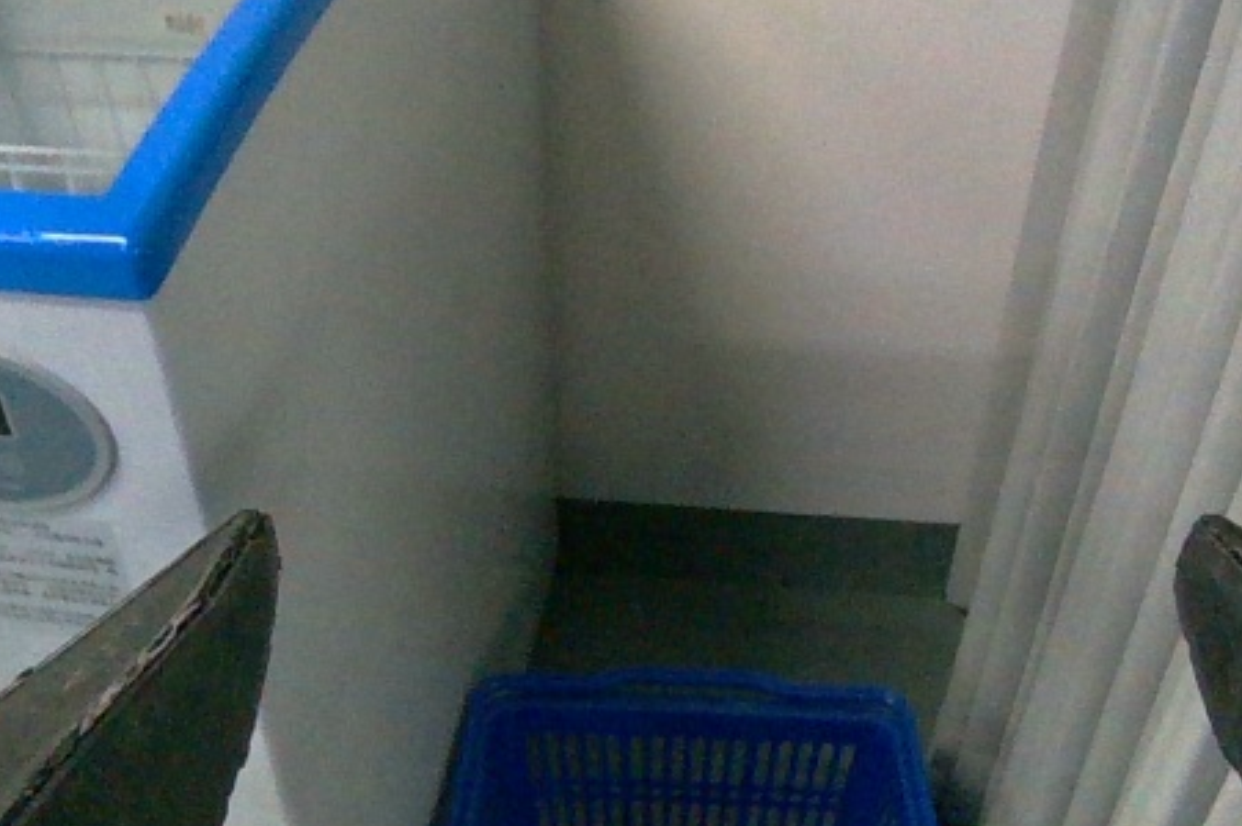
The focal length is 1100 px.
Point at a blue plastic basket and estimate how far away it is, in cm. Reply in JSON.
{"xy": [637, 810], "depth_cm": 84.1}
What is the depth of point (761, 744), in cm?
79.6
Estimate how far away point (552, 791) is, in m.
0.832
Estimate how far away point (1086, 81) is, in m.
0.766
